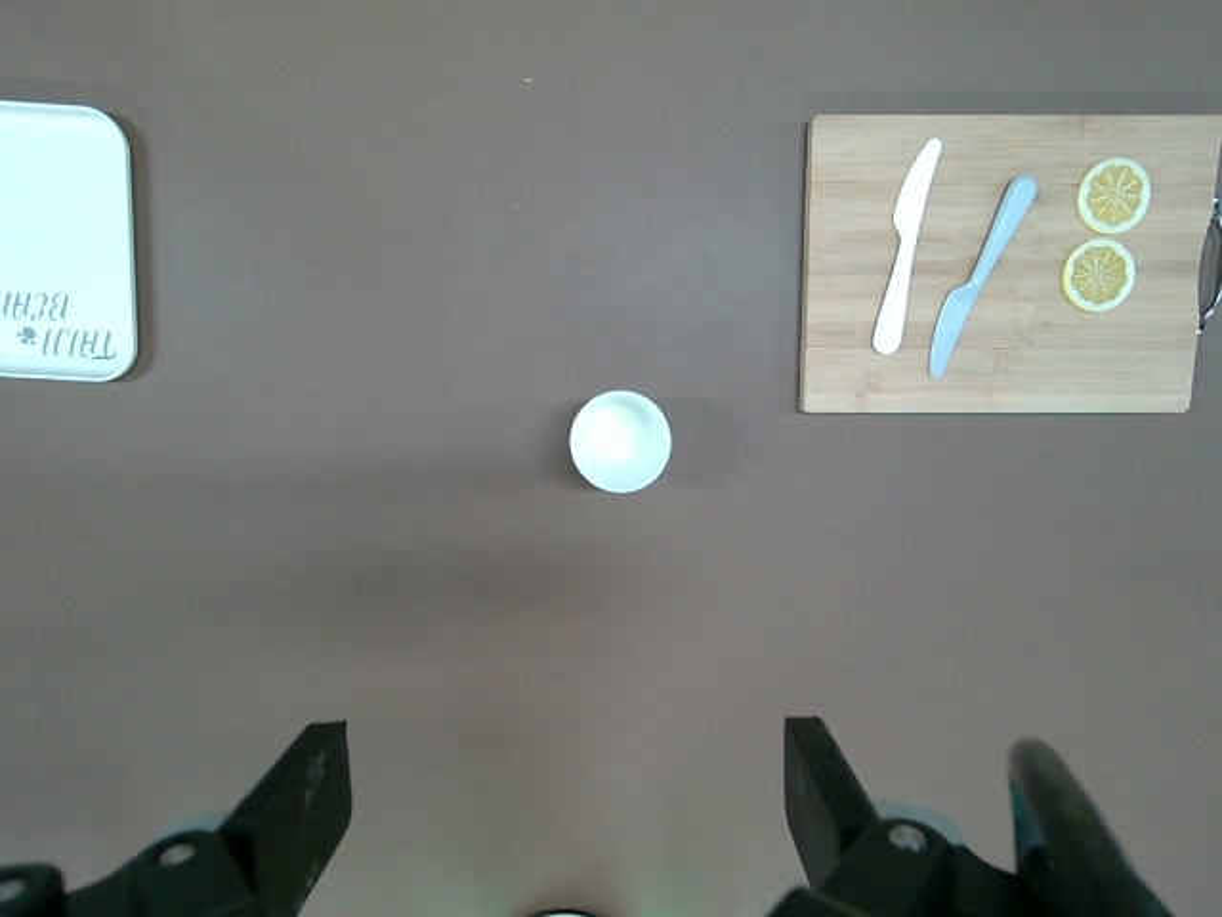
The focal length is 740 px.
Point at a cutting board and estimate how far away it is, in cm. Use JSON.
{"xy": [1033, 352], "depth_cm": 61.1}
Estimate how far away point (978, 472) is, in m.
0.636
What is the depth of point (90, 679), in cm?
66.5
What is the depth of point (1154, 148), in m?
0.589
